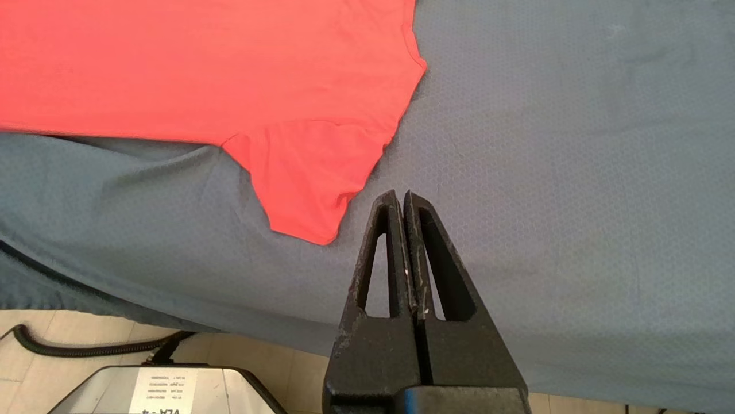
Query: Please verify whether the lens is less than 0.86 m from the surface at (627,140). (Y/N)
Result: Y.
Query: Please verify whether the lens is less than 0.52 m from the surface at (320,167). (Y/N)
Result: Y.
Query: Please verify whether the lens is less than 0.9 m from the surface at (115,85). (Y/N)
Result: Y.
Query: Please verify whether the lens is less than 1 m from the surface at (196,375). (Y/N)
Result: Y.
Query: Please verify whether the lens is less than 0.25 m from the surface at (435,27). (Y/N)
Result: N.
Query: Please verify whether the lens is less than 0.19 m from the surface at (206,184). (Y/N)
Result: N.
